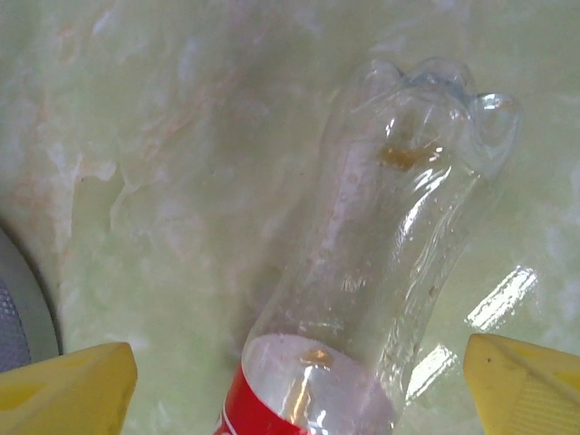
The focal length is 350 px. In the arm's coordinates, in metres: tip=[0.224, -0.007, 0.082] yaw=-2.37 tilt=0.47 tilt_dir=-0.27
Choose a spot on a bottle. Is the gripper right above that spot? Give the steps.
Bottle: at (381, 272)
Spot straight below the gripper: (336, 290)
Offset right in the picture ≈ 0.020 m
Offset up in the picture ≈ 0.009 m
Picture right, in the arm's axes = (cos(yaw), sin(yaw)) = (cos(-2.37), sin(-2.37)) = (-0.717, -0.697)
Picture up, in the arm's axes = (-sin(yaw), cos(yaw)) = (0.697, -0.717)
Move = offset right · picture right + offset up · picture up = 0.020 · (-0.717, -0.697) + 0.009 · (0.697, -0.717) = (-0.008, -0.020) m
New position = tip + move = (0.224, -0.007) + (-0.008, -0.020) = (0.216, -0.027) m
Distance to move = √((-0.008)² + (-0.020)²) = 0.022 m
Lined up (within 0.02 m)? 0.022 ≥ 0.02, so no
